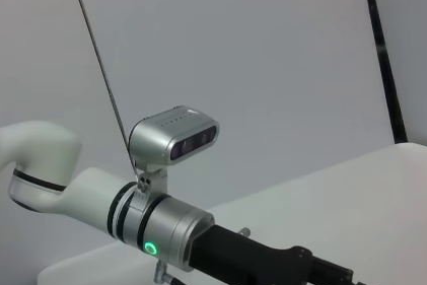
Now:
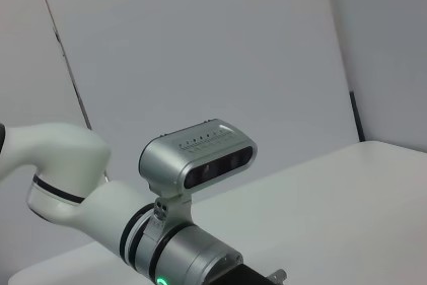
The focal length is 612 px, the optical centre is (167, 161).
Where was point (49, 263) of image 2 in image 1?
[76, 259]
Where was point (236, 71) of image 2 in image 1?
[268, 71]
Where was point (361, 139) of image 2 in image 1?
[398, 142]
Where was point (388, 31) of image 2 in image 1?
[425, 32]
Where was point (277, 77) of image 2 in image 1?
[309, 77]
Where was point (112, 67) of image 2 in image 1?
[142, 65]
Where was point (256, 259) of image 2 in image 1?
hidden
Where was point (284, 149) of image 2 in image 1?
[315, 151]
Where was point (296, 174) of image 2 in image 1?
[327, 176]
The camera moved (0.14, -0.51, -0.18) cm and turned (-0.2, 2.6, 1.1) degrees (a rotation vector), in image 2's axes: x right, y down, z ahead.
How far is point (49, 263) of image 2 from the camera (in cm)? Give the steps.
Match in image 1: (76, 259)
Lens distortion: small
Corrected for the turn = (76, 259) rotated by (0.2, -2.6, -1.1) degrees = (49, 260)
Parallax in y = 260 - 263 = -3 px, too small to triangulate
Depth by eye: about 88.2 cm
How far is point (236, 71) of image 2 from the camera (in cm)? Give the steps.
Match in image 1: (268, 71)
Lens distortion: small
Corrected for the turn = (268, 71) rotated by (0.2, -2.6, -1.1) degrees = (238, 68)
Parallax in y = 68 - 71 = -3 px, too small to triangulate
Depth by eye: about 91.1 cm
